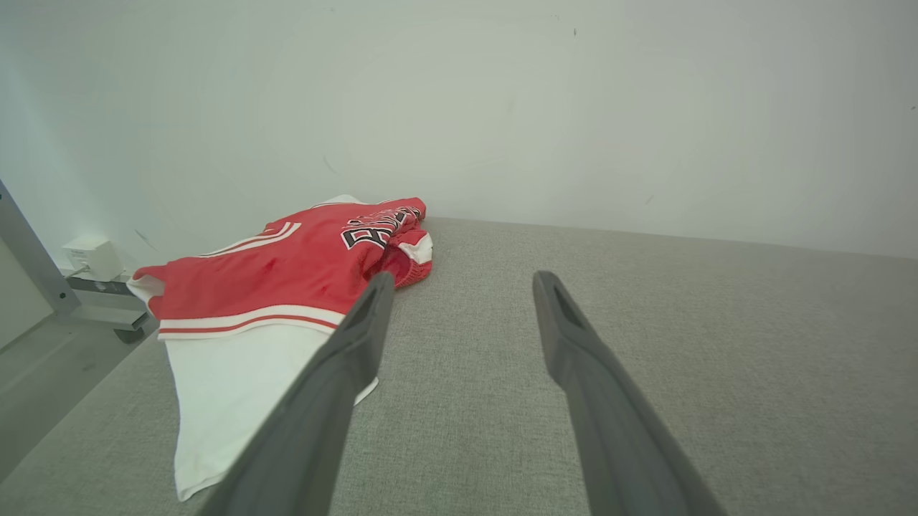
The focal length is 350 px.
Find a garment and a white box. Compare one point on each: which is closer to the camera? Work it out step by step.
Garment: pixel (272, 286), depth: about 30.5 cm
White box: pixel (90, 256), depth: about 75.9 cm
Compare the depths: 30.5 < 75.9
Closer: garment
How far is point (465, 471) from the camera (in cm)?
21.3
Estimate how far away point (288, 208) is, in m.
0.697
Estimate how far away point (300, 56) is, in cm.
55.6
